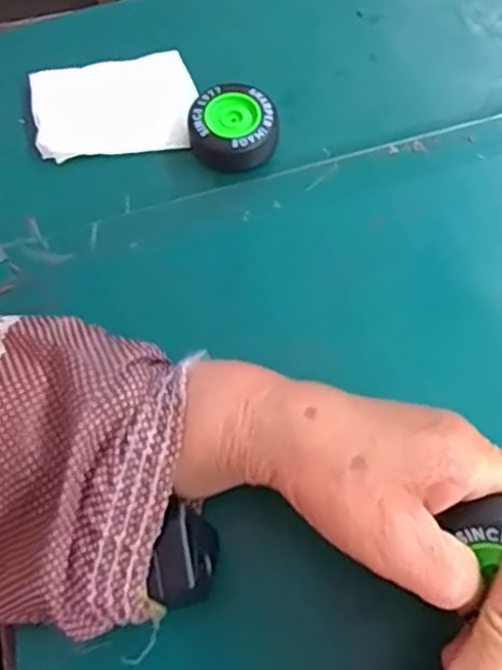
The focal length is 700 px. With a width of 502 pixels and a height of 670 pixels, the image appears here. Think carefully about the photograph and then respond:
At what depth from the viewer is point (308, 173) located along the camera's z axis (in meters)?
0.387

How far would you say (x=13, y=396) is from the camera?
287mm

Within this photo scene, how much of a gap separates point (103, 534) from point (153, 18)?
0.300 meters

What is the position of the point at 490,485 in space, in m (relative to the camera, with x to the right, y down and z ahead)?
(0.088, 0.054, 0.256)

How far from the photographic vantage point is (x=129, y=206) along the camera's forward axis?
38.3cm

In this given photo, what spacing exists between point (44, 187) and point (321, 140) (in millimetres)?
156

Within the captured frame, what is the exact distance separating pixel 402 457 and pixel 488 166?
0.209 meters

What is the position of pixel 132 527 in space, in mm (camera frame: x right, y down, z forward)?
(-41, 67, 276)

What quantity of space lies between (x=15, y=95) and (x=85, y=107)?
1.77 inches

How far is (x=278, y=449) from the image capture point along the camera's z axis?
0.868 ft

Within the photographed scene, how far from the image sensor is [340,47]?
16.43 inches

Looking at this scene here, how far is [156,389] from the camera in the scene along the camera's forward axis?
0.284m

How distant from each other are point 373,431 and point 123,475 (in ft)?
0.307

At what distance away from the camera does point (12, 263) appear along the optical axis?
375 mm

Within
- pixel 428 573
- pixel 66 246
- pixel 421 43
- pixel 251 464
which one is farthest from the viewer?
pixel 421 43

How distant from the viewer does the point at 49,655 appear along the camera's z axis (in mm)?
313

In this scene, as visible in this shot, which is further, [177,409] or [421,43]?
[421,43]

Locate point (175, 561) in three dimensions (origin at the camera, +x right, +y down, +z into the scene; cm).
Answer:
(-2.5, 7.9, 27.5)

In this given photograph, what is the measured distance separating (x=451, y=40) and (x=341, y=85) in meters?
0.081

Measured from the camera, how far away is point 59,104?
40.1 centimetres

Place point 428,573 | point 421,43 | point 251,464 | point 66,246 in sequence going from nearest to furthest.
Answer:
point 428,573
point 251,464
point 66,246
point 421,43

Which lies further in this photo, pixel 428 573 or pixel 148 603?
pixel 148 603

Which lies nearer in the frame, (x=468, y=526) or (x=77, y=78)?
(x=468, y=526)
